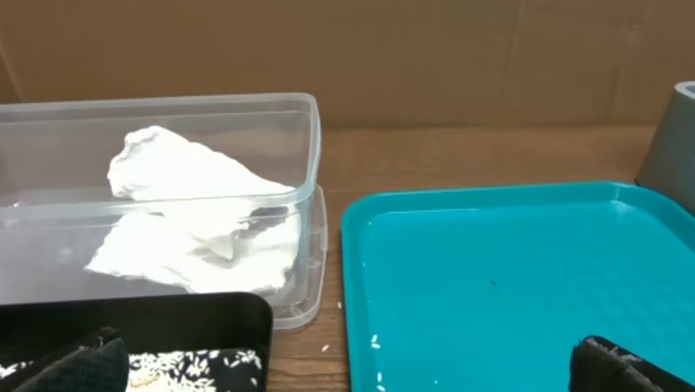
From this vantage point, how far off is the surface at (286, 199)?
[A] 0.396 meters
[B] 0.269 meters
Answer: [B] 0.269 meters
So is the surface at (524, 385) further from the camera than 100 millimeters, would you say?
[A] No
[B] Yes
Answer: [B] Yes
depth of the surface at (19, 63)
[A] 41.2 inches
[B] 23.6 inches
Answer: [B] 23.6 inches
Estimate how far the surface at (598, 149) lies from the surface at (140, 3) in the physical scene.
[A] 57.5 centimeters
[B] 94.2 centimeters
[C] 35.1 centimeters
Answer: [A] 57.5 centimeters
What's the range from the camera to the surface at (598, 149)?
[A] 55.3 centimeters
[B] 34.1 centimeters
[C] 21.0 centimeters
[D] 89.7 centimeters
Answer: [A] 55.3 centimeters
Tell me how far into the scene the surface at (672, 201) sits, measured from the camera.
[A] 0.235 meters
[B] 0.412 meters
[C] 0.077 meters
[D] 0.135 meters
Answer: [B] 0.412 meters
